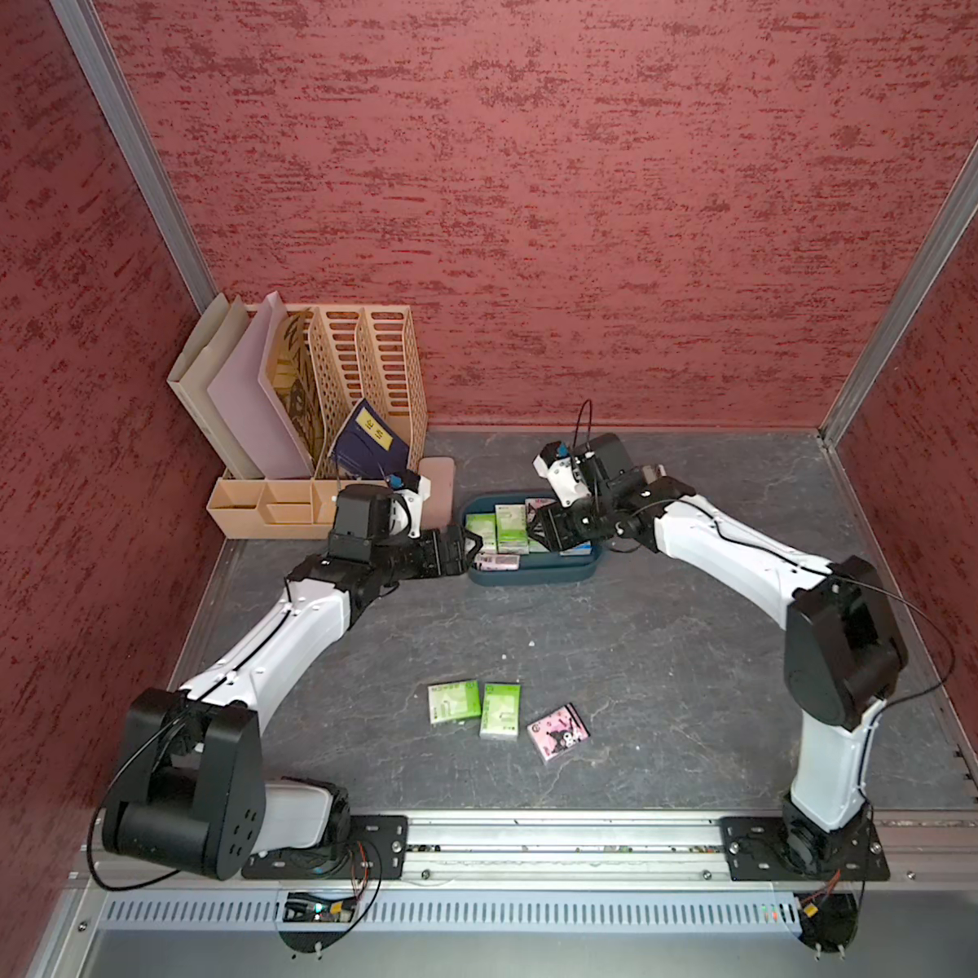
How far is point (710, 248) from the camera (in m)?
0.960
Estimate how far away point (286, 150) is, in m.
0.847
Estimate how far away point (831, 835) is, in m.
0.639
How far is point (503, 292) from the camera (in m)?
1.025
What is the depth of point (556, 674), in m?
0.910
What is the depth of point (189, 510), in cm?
98.4
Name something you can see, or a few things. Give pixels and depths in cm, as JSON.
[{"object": "pink tissue pack bottom", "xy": [565, 727], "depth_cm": 82.8}, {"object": "gold patterned book", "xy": [290, 378], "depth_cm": 101.8}, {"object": "lilac folder", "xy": [238, 389], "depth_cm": 92.0}, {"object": "aluminium front rail", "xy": [967, 846], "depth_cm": 77.5}, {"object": "beige folder", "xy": [201, 361], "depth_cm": 90.6}, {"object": "dark blue booklet", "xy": [366, 443], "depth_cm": 106.8}]
